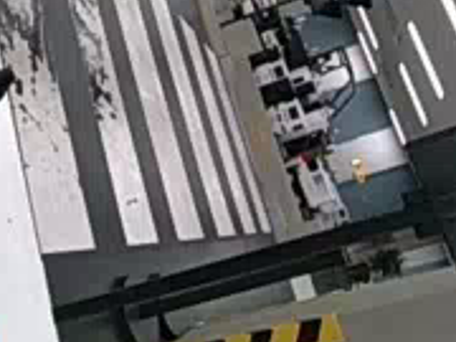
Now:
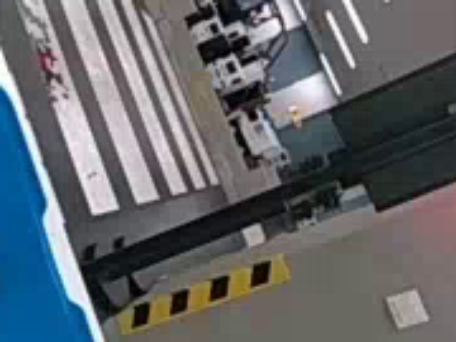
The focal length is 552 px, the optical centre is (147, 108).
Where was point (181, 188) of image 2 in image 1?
[229, 231]
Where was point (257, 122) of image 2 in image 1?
[316, 173]
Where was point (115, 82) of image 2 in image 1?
[168, 111]
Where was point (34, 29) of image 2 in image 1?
[87, 43]
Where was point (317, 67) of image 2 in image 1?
[386, 122]
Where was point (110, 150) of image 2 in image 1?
[155, 179]
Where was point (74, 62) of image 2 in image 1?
[127, 83]
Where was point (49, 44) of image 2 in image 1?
[102, 61]
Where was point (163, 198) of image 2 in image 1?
[208, 238]
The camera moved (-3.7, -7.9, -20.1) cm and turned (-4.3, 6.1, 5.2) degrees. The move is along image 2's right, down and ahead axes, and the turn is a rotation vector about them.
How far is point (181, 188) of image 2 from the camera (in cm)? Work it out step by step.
In image 1: (229, 231)
Lens distortion: small
Without the rotation = (229, 231) rotated by (4.3, -6.1, -5.2) degrees = (178, 182)
Parallax in y = 182 - 188 = -6 px, too small to triangulate
Estimated depth ~ 466.5 cm
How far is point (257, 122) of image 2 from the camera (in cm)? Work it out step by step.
In image 1: (316, 173)
Lens distortion: small
Without the rotation = (316, 173) rotated by (4.3, -6.1, -5.2) degrees = (256, 118)
Parallax in y = 118 - 122 = -4 px, too small to triangulate
Estimated depth ~ 790.0 cm
